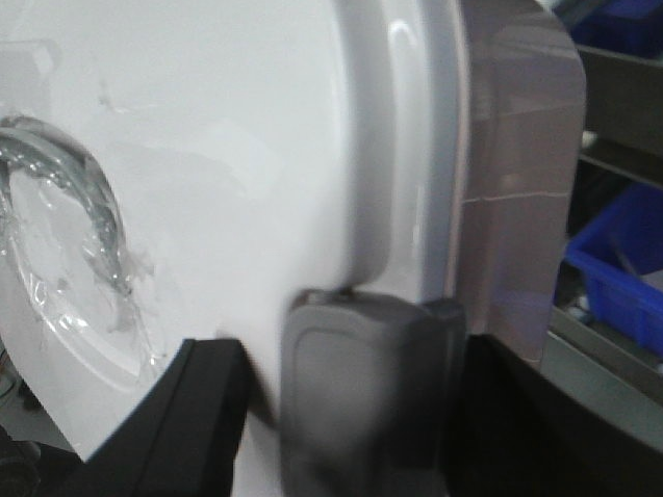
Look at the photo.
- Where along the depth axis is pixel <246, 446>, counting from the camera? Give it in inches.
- Approximately 4.8 inches.
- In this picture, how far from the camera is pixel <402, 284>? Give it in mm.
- Around 91 millimetres.
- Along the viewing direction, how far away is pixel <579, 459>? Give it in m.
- I'd say 0.069 metres.
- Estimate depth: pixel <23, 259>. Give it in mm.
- It's about 219 millimetres away.
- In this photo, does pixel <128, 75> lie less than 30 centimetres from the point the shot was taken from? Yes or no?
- yes
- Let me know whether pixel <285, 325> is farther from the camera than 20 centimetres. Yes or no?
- no
